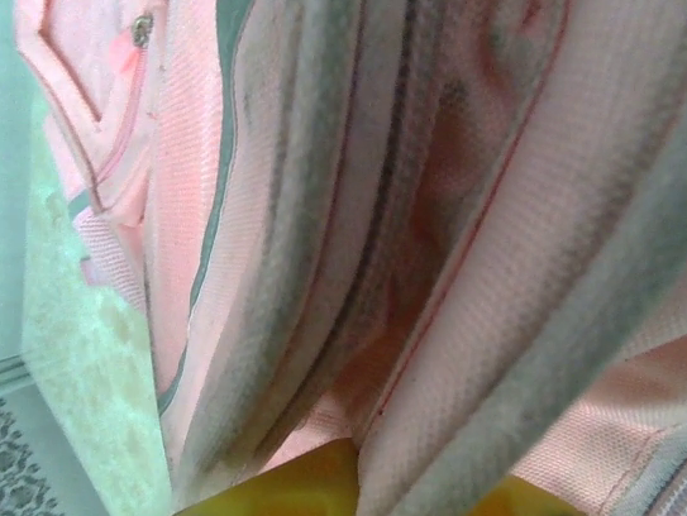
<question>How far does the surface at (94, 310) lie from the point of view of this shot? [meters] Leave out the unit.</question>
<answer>0.506</answer>
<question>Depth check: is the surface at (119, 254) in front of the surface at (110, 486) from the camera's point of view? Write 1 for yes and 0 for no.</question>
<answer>1</answer>
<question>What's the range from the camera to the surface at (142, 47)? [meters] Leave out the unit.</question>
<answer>0.228</answer>
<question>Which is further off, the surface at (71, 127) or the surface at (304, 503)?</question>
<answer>surface at (71, 127)</answer>
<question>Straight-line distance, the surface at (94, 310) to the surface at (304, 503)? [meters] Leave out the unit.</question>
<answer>0.502</answer>
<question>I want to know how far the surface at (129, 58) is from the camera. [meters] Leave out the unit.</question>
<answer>0.239</answer>
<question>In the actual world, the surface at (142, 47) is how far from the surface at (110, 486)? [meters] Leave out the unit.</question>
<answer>0.596</answer>
